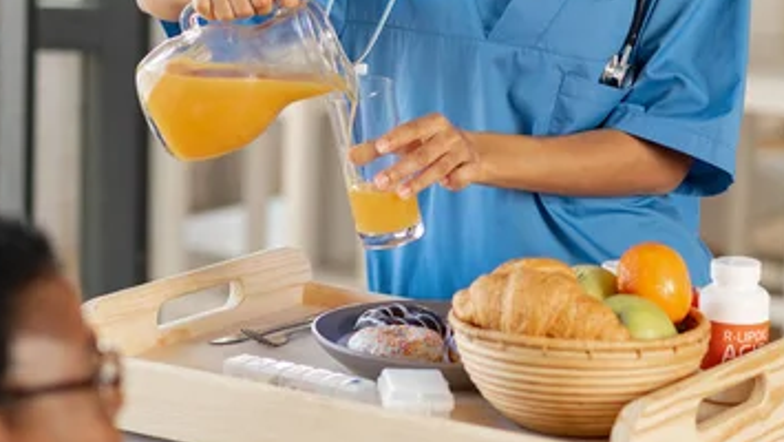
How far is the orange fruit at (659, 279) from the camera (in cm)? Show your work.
Opposite edges: (619, 259), (693, 303)
Real size ≈ 7.0 cm
Apparent size = √((693 − 619)² + (303 − 259)²) = 86 px
Focal length ≈ 3160 px
Depth = focal length × real size / apparent size = 3160 × 7.0 / 86 = 257.2 cm
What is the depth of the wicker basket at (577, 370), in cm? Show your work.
Opposite edges: (456, 352), (707, 352)
Real size ≈ 19.7 cm
Apparent size = 707 − 456 = 251 px
Depth = focal length × real size / apparent size = 3160 × 19.7 / 251 = 248.0 cm
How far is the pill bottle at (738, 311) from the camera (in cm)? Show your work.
Opposite edges: (729, 256), (739, 356)
Real size ≈ 8.5 cm
Apparent size = √((739 − 729)² + (356 − 256)²) = 100 px
Depth = focal length × real size / apparent size = 3160 × 8.5 / 100 = 268.6 cm
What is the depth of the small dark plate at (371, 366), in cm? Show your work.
Opposite edges: (312, 324), (471, 385)
Real size ≈ 14.4 cm
Apparent size = √((471 − 312)² + (385 − 324)²) = 170 px
Depth = focal length × real size / apparent size = 3160 × 14.4 / 170 = 267.7 cm
